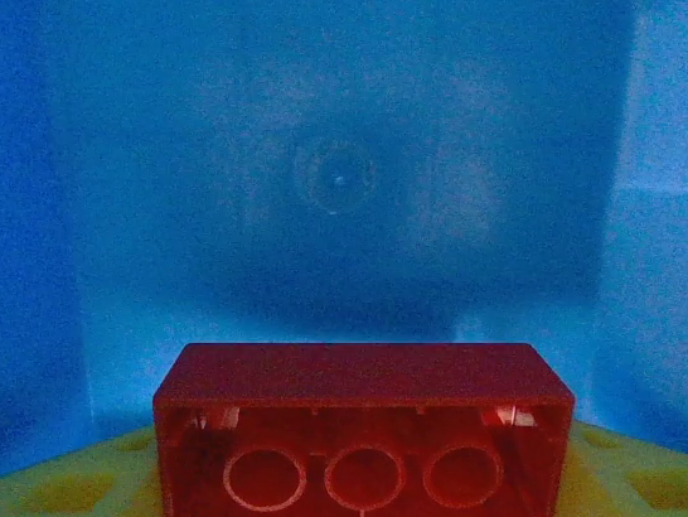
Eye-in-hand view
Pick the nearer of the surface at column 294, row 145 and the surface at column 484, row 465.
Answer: The surface at column 484, row 465.
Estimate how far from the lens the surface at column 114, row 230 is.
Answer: Around 5 inches.
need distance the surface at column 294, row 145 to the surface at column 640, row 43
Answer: Around 3 inches.
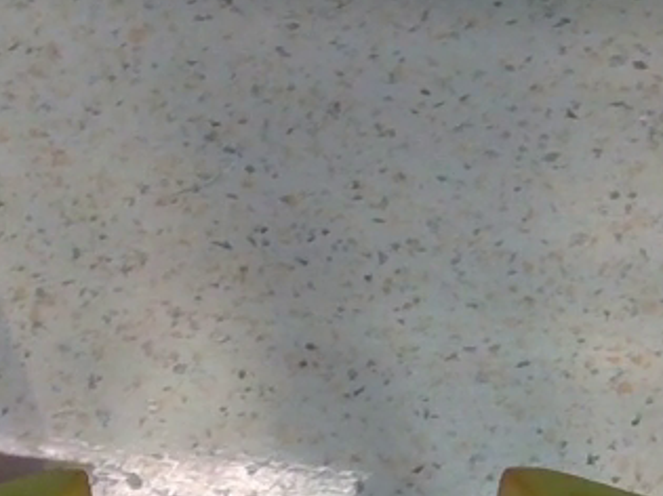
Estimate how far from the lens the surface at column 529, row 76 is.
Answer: Around 9 inches.
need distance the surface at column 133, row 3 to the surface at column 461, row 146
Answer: Around 4 inches.
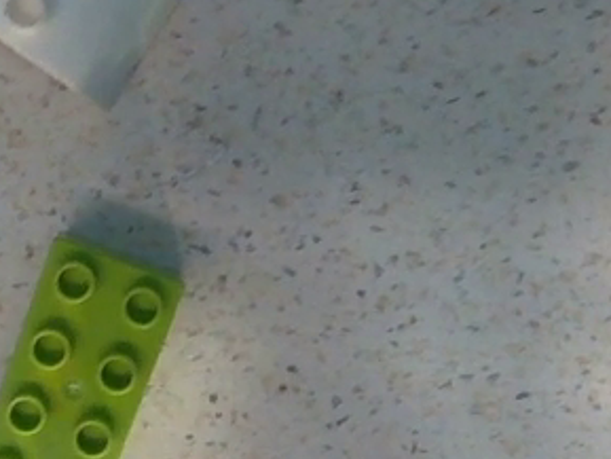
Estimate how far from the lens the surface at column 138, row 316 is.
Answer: Around 7 inches.
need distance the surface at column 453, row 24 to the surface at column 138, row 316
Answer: Around 4 inches.
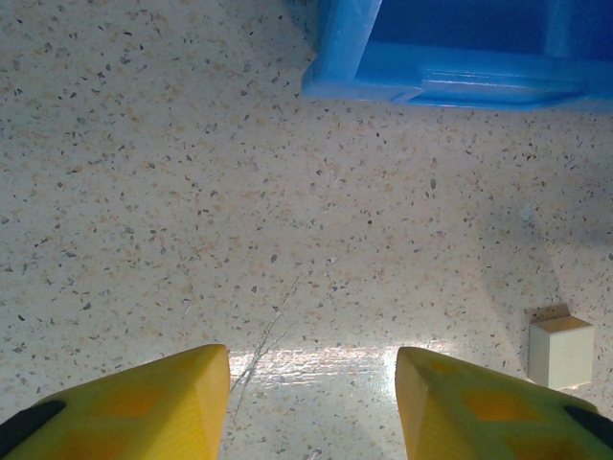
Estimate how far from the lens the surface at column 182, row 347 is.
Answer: Around 7 inches.
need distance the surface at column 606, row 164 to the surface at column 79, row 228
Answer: Around 12 inches.
